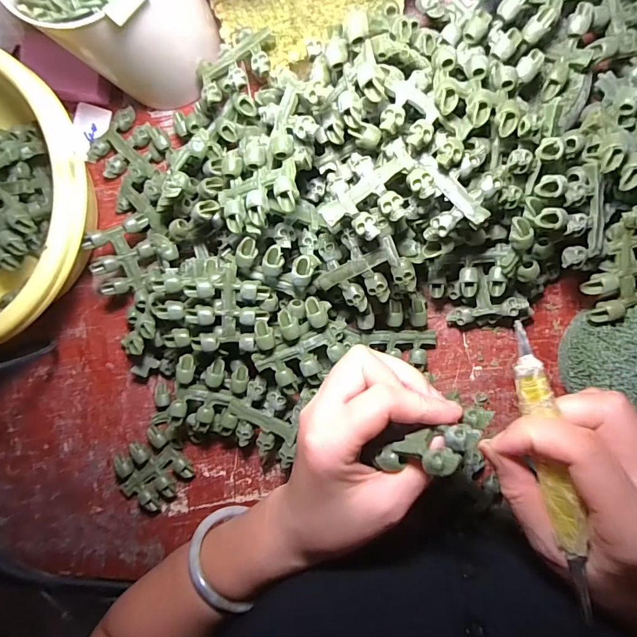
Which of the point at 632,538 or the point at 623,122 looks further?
the point at 623,122

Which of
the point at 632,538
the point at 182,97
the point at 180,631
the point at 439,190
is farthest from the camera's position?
the point at 182,97

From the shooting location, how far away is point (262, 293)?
11.21 inches

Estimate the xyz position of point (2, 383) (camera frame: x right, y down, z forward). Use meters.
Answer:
(-0.292, 0.060, 0.375)

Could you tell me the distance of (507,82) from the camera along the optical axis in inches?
9.99

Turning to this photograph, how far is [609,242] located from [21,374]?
0.486 m

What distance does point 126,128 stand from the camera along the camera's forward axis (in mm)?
354

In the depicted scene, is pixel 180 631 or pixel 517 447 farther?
pixel 180 631

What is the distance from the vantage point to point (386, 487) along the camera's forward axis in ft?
0.718

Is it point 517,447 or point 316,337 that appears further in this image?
point 316,337

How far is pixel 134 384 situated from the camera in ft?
1.190

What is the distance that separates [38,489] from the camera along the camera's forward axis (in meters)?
0.373

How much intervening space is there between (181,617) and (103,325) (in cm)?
23.9

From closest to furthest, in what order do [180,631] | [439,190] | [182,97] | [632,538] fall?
[632,538] < [439,190] < [180,631] < [182,97]

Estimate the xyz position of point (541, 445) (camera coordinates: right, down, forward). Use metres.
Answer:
(0.107, 0.061, 0.197)

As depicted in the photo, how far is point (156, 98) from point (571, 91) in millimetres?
321

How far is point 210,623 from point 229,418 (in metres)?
0.134

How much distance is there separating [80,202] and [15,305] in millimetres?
85

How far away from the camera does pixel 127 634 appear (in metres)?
0.286

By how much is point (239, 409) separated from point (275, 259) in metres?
0.122

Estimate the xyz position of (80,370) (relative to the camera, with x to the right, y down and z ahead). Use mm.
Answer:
(-215, 47, 369)

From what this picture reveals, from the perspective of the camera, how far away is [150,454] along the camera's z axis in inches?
13.94

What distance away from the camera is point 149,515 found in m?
0.358
